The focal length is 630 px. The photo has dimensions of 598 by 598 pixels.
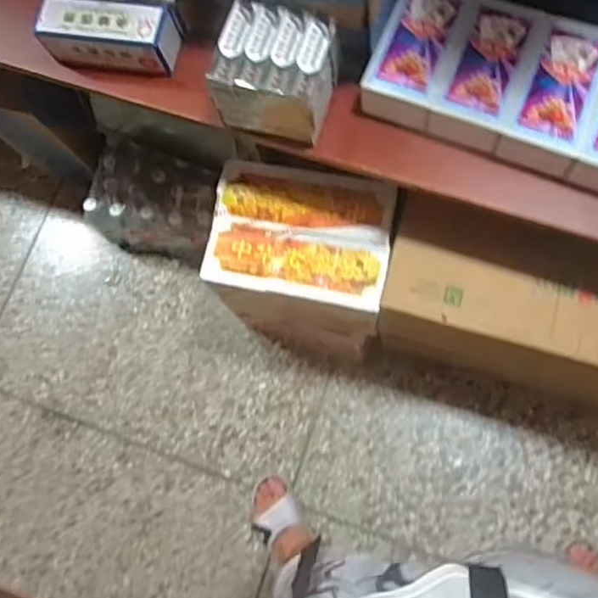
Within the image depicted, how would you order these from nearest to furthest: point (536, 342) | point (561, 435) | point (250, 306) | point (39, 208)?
point (536, 342) → point (250, 306) → point (561, 435) → point (39, 208)

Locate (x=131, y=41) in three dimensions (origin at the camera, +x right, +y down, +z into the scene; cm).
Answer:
(-24.1, -37.2, 88.9)

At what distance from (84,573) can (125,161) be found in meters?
0.941

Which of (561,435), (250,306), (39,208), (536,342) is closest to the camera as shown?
(536,342)

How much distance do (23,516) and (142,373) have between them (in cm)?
41.9

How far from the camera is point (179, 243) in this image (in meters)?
1.481

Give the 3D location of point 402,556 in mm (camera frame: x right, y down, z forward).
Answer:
(228, 561, 1439)

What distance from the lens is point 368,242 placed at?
106.2cm

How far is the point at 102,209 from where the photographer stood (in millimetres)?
1450

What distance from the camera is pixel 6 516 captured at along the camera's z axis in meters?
1.527

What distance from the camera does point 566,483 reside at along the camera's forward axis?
1461 millimetres

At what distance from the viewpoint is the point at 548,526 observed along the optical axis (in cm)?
143.6

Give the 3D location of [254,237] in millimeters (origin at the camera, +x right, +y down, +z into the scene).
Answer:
(-78, -110, 1085)

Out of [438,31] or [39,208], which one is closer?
[438,31]

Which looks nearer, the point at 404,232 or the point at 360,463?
the point at 404,232

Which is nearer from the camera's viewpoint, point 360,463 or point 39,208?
point 360,463

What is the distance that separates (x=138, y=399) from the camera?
157.0 cm

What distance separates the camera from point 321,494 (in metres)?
1.489

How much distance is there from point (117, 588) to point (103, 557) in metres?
0.073

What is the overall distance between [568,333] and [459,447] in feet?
1.872

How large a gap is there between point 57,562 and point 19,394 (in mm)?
407

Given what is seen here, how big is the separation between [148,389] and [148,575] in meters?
0.411

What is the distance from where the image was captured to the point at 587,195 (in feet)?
2.823
